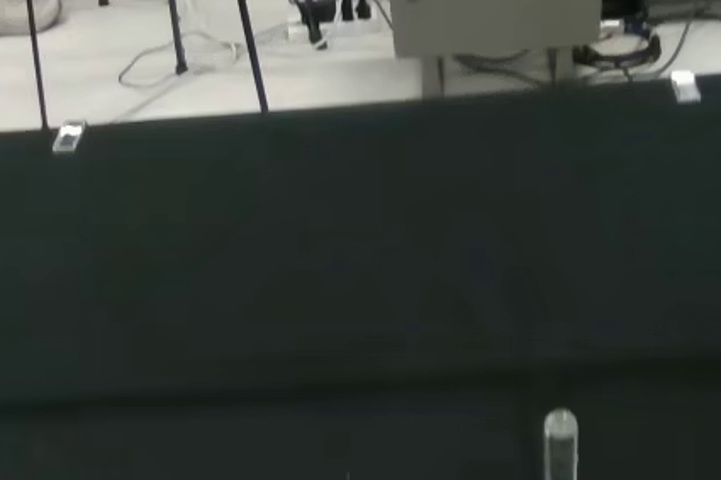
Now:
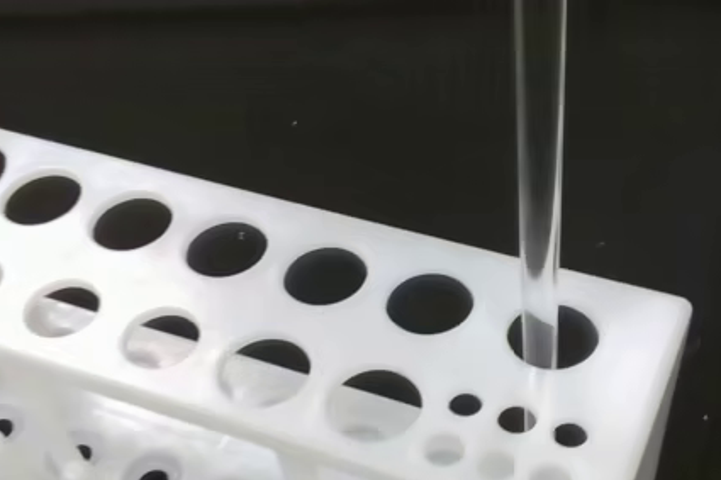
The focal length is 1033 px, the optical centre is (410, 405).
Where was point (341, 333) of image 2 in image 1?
out of view
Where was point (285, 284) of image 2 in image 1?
out of view
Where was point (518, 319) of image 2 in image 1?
out of view
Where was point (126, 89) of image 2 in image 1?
[216, 455]
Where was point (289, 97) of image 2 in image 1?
[343, 457]
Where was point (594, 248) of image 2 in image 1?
out of view
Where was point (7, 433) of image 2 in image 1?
out of view
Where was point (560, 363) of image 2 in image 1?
out of view
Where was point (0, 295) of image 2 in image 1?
out of view
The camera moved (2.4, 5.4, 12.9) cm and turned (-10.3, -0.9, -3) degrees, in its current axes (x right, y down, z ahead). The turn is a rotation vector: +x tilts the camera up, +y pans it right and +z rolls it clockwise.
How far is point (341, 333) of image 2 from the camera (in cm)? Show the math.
In image 1: out of view, so can't triangulate
Estimated depth ≈ 24.8 cm
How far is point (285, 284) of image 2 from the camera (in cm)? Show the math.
In image 1: out of view, so can't triangulate
Estimated depth ≈ 26.2 cm
